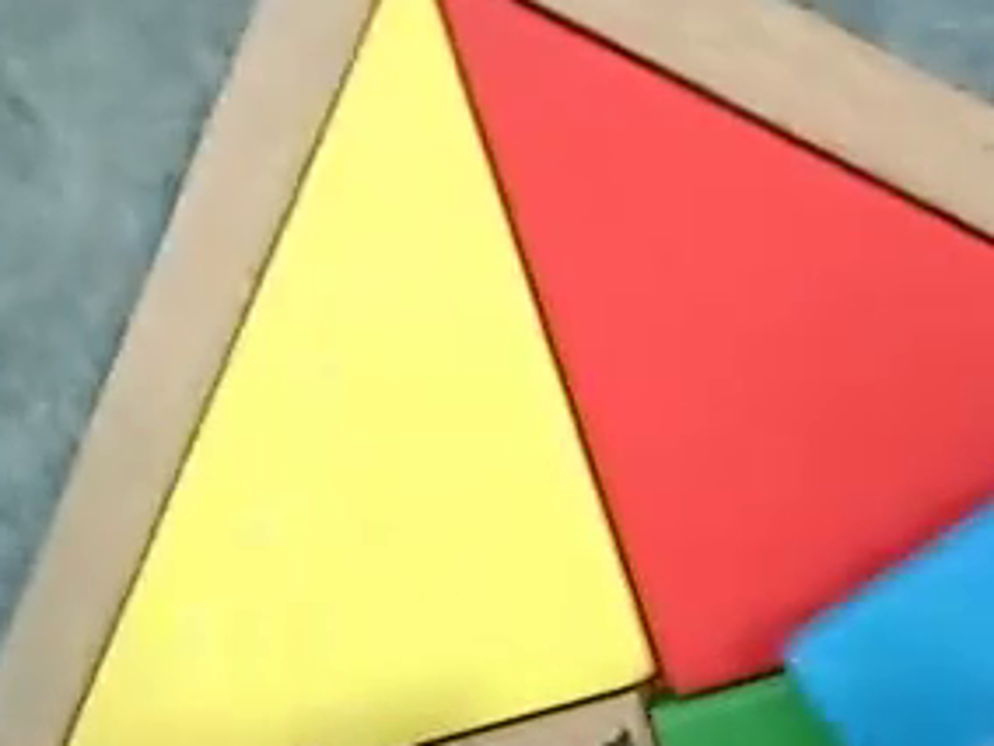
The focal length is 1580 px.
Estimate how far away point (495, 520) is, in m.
0.149
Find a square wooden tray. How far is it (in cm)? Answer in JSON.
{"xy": [978, 124], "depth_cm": 13.6}
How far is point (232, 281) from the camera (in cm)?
14.9
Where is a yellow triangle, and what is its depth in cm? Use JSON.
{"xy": [365, 478], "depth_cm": 15.0}
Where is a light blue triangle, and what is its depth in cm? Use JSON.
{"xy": [978, 635], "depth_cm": 13.4}
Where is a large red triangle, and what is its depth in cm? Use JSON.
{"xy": [859, 376], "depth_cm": 14.0}
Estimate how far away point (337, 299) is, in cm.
14.7
